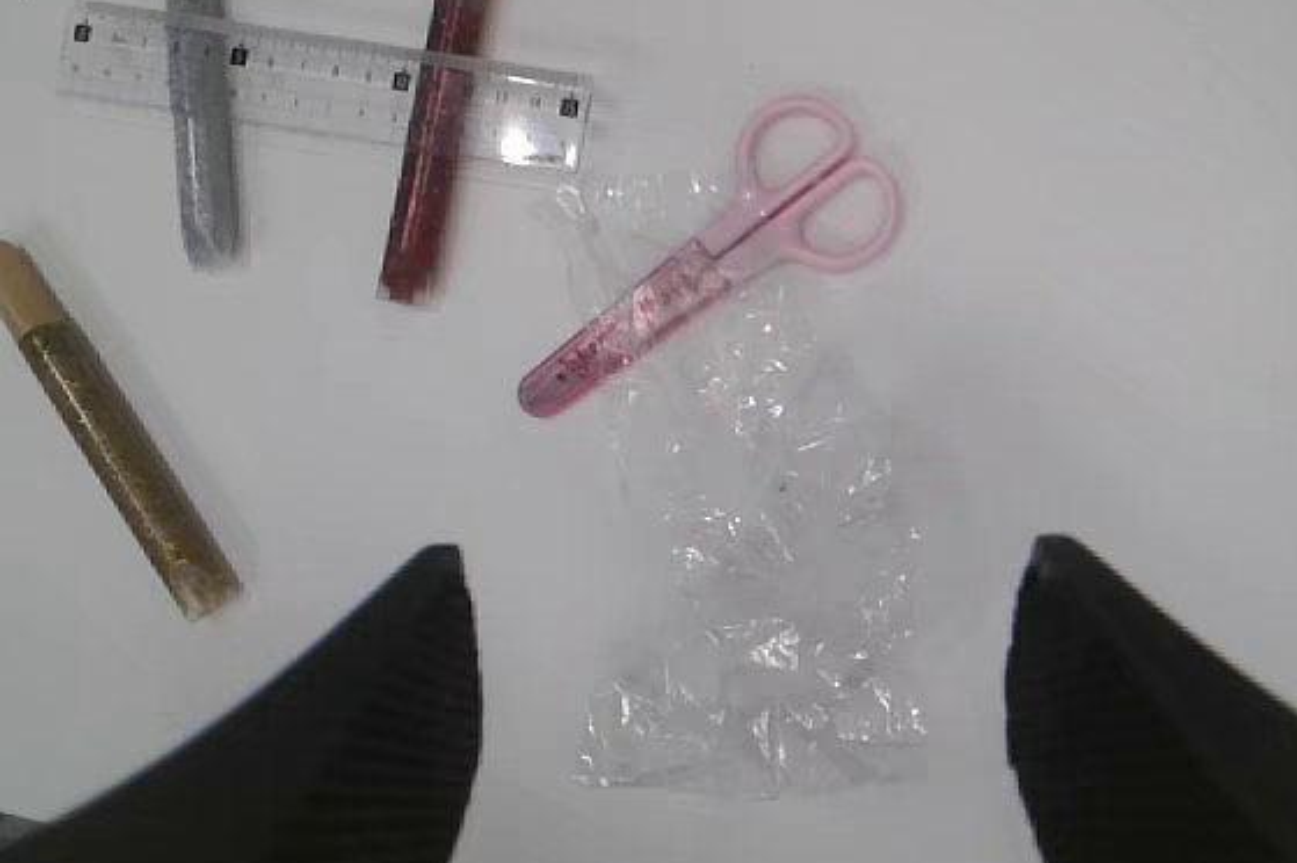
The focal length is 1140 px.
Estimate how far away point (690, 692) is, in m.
0.316
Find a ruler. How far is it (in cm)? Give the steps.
Position in the image: (328, 86)
Endpoints: (316, 132), (331, 36)
Apparent size = sqrt((331 - 316)**2 + (132 - 36)**2) = 97 px
Real size ~ 2.8 cm
Distance from the camera = focal length * real size / apparent size = 1140 * 2.8 / 97 = 32.9 cm
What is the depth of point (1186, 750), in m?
0.079
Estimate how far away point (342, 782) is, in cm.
8.3
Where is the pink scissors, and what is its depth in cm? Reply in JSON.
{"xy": [759, 233], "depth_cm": 32.3}
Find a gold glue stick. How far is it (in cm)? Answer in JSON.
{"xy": [172, 534], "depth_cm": 32.6}
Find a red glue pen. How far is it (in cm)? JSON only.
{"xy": [430, 158], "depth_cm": 32.6}
